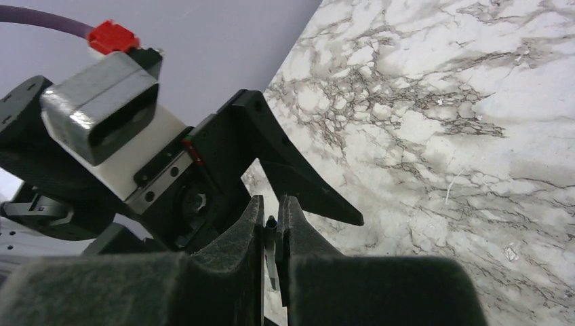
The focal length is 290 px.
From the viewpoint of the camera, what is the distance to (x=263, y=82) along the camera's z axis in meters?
0.768

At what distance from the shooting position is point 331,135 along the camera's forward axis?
0.481m

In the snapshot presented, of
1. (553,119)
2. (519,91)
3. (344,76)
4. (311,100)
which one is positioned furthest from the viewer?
(311,100)

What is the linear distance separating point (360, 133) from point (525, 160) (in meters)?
0.207

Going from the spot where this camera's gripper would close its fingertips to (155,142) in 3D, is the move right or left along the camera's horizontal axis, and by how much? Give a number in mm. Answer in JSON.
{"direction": "left", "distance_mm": 71}

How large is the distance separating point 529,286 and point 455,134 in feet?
0.539

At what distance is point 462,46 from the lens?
1.222ft

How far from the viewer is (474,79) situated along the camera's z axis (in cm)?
34.2

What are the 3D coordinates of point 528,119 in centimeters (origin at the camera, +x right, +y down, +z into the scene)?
(23.2, -4.5, 28.3)

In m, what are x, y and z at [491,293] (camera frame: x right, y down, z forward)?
(0.171, 0.108, 0.246)

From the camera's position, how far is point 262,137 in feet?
0.659

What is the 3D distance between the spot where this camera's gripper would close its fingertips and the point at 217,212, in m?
0.070

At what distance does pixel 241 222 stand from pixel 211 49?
2.180ft

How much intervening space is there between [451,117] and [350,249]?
198mm

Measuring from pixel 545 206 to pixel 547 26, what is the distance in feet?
0.658

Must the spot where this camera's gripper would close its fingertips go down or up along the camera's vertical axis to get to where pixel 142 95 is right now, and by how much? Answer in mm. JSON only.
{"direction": "up", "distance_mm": 49}

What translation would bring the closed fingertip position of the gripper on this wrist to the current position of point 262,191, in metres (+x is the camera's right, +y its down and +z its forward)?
(-0.045, 0.031, 0.408)

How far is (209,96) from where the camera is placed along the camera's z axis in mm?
715

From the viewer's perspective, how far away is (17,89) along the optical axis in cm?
18.5

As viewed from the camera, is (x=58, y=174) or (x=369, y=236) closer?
(x=58, y=174)

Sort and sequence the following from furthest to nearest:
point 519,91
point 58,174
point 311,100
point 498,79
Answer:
1. point 311,100
2. point 498,79
3. point 519,91
4. point 58,174

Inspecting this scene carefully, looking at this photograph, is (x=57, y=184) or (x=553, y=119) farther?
(x=553, y=119)

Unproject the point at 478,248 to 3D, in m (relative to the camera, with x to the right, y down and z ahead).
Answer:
(0.173, 0.076, 0.267)

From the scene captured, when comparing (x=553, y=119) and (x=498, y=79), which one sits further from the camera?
(x=498, y=79)

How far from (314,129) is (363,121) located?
0.331ft

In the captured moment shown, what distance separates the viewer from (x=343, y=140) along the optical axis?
456 millimetres

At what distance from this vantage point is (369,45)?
510mm
